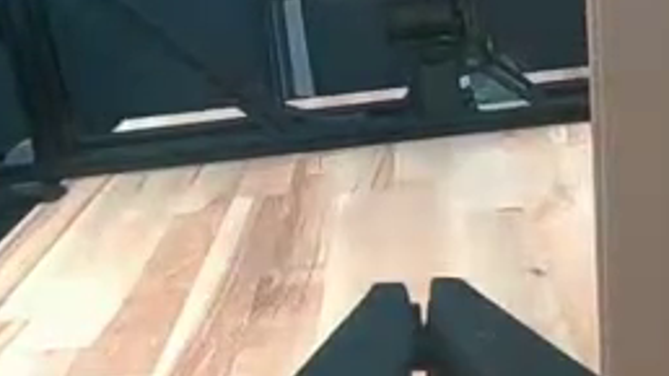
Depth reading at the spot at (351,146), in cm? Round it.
~74 cm

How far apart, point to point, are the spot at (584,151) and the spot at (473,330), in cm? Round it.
~59 cm

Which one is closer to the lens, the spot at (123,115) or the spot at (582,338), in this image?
the spot at (582,338)

